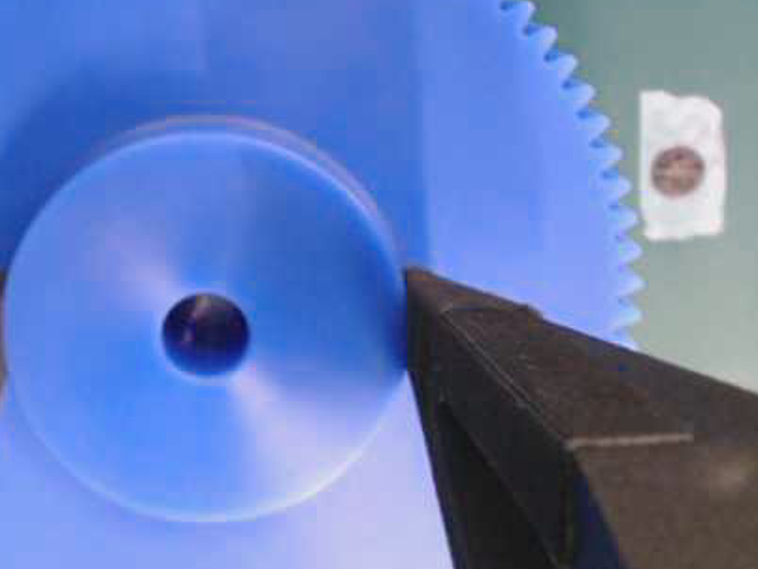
The true width of the raised round hub is 4.8cm.
